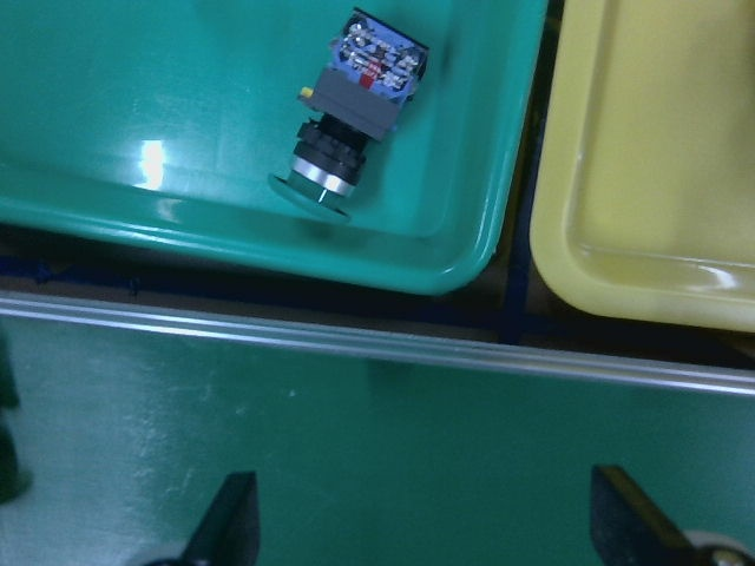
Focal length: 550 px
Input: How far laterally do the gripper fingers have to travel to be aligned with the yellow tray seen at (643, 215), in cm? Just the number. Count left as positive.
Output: -10.5
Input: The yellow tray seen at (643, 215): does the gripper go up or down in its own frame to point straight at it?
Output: up
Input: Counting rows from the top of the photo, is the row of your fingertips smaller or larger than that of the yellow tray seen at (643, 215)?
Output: larger
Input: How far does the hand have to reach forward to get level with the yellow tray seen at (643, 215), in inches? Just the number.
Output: 3.7
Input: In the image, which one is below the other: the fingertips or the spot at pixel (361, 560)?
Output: the spot at pixel (361, 560)
